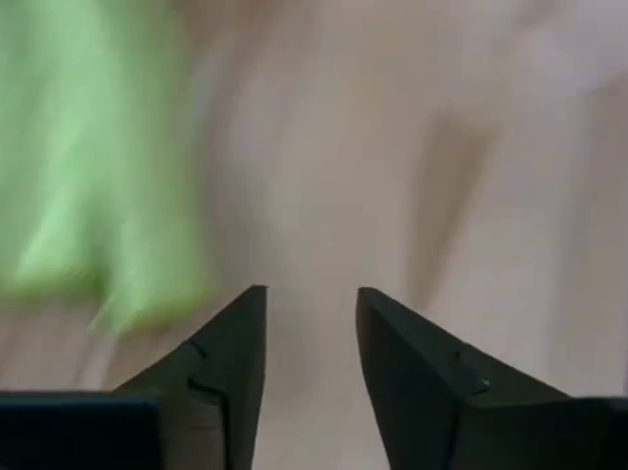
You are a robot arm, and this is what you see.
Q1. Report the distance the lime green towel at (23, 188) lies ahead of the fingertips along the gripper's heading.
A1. 0.037 m

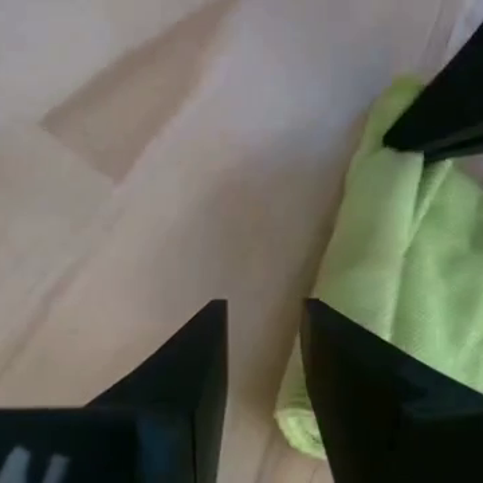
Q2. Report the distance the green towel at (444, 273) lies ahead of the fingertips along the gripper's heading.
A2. 0.070 m

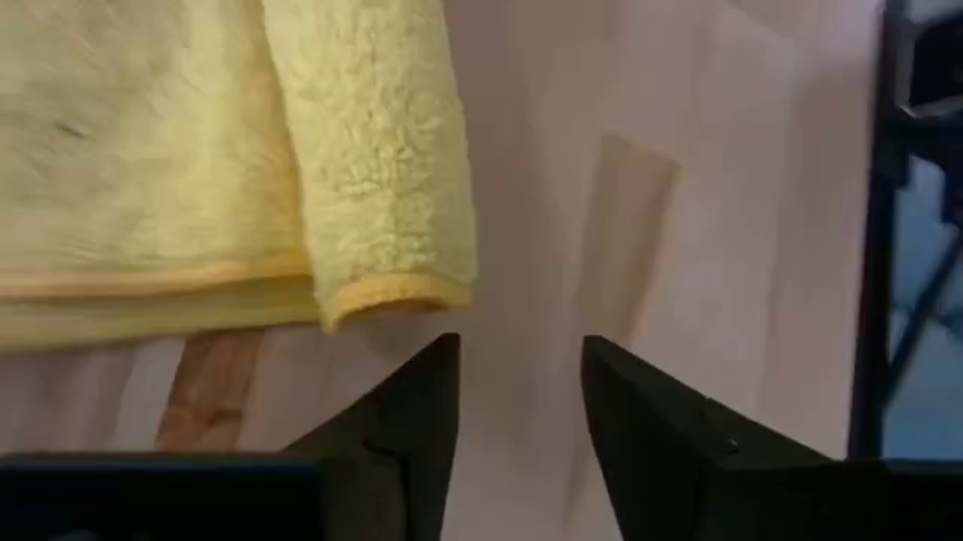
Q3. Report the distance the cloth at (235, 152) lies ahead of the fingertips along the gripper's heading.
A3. 0.005 m

